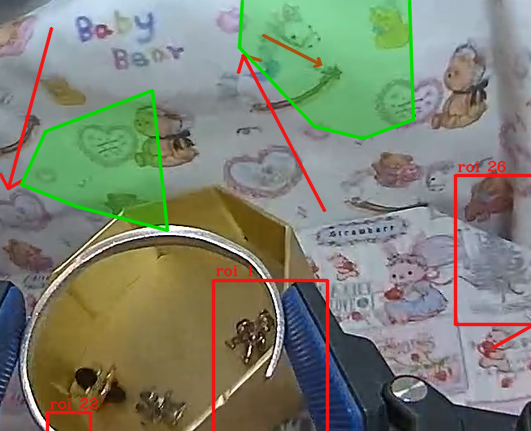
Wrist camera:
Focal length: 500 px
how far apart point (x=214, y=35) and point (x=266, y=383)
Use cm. 12.0 centimetres.
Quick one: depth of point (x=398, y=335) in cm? 19.9 centimetres.
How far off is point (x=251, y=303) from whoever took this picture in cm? 22.1 centimetres.
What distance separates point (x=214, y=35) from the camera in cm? 16.6 centimetres.
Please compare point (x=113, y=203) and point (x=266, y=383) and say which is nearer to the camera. Point (x=266, y=383).
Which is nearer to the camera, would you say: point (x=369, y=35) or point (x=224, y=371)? Point (x=369, y=35).
